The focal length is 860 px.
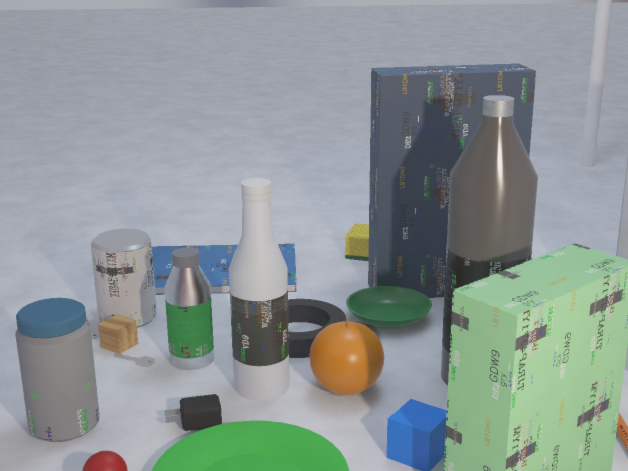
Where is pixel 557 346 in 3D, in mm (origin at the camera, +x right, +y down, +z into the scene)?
(189, 86, 668)

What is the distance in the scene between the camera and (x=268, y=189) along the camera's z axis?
0.853 metres

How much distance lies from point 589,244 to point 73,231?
828mm

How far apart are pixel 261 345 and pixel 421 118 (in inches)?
14.44

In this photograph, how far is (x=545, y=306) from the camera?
0.642m

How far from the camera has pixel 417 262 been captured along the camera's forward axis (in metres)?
1.132

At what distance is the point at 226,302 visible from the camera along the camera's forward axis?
1.145m

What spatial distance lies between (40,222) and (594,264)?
102.0cm

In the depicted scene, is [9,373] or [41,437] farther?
[9,373]

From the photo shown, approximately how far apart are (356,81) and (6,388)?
6.498ft

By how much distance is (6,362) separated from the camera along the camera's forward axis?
991mm

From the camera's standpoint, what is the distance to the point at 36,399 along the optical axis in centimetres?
81.8

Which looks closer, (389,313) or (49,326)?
(49,326)

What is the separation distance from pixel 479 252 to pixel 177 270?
1.074 feet

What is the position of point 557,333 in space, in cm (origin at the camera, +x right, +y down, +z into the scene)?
(18.7, 7.6, 66.3)

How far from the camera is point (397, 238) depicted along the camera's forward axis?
3.663 feet

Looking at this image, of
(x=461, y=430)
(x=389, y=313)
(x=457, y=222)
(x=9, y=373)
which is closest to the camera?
(x=461, y=430)

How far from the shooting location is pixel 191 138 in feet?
6.641

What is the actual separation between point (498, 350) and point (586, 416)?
142 millimetres

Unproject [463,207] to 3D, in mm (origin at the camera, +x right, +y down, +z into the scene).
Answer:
(149, -28, 856)

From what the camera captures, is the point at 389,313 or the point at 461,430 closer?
the point at 461,430

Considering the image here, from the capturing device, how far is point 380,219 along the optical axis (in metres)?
1.105

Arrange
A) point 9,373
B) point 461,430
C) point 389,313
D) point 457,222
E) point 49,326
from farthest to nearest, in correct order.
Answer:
1. point 389,313
2. point 9,373
3. point 457,222
4. point 49,326
5. point 461,430
